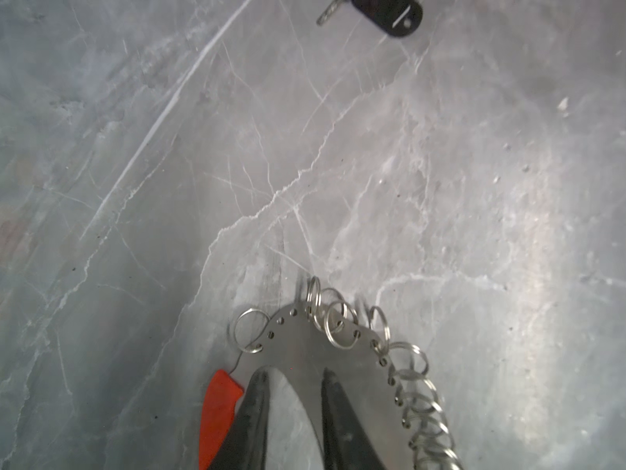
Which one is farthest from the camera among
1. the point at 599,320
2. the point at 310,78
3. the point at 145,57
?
the point at 145,57

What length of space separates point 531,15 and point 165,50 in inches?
9.17

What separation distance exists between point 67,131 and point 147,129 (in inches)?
2.96

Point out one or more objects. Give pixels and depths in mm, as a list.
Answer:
- red bar (217, 410): 150 mm
- steel plate (301, 342): 149 mm

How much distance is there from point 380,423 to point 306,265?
0.285 feet

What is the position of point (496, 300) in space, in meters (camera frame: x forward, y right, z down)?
(0.140, 0.093, 0.032)

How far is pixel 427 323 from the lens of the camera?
14.3cm

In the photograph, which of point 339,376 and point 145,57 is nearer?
point 339,376

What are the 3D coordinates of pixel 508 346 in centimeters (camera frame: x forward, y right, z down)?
(13.6, 9.6, 5.2)

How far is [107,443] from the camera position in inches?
6.35

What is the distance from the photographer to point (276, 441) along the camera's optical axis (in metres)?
0.147

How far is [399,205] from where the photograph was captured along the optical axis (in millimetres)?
152

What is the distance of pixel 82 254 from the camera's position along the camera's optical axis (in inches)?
7.13

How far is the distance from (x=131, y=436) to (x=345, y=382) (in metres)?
0.143

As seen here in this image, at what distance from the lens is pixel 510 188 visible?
0.475 feet

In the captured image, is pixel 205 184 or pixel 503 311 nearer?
pixel 503 311

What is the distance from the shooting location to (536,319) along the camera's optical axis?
0.446 feet

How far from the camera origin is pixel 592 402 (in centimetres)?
12.9
